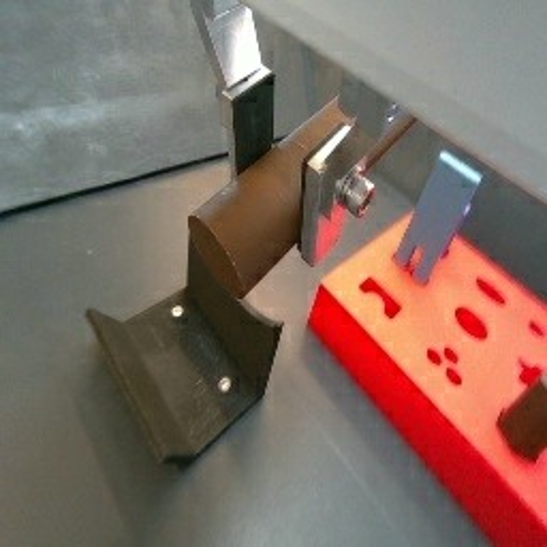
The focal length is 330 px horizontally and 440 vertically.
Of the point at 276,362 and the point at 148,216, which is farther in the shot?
the point at 148,216

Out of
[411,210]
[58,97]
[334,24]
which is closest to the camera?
[334,24]

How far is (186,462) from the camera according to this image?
0.844 feet

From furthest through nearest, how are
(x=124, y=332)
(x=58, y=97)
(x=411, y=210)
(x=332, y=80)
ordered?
(x=332, y=80)
(x=411, y=210)
(x=58, y=97)
(x=124, y=332)

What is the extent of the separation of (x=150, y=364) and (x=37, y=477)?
96 millimetres

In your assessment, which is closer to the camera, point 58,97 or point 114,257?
point 114,257

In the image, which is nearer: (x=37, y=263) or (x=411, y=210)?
(x=37, y=263)

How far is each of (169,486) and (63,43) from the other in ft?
1.332

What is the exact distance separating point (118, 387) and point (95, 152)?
0.809 feet

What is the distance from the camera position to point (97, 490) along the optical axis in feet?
0.768

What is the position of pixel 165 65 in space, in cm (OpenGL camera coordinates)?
(-14.8, 22.7, -48.2)

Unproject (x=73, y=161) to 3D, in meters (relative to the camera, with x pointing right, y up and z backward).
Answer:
(-0.234, 0.102, -0.400)

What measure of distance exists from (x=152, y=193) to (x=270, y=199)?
0.350 m

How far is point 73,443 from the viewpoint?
0.248 meters

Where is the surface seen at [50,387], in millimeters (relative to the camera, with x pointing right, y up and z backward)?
(-176, -70, -268)

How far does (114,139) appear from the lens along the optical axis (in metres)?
0.429

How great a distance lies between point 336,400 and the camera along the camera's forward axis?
1.045 ft

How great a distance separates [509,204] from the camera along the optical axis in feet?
1.614

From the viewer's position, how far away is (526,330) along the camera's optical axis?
362 mm

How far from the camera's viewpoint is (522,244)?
0.487 metres

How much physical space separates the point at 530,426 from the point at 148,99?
50.1 cm

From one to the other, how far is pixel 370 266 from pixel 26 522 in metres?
0.335

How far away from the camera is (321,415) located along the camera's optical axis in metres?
0.306
